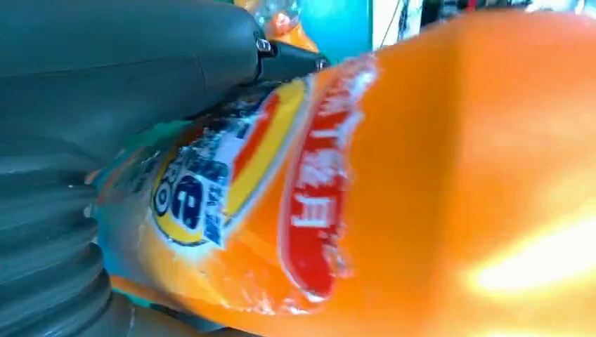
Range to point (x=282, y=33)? 37.9 cm
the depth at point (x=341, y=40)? 63.8 cm
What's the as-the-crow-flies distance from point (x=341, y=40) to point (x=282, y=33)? 29.9 cm
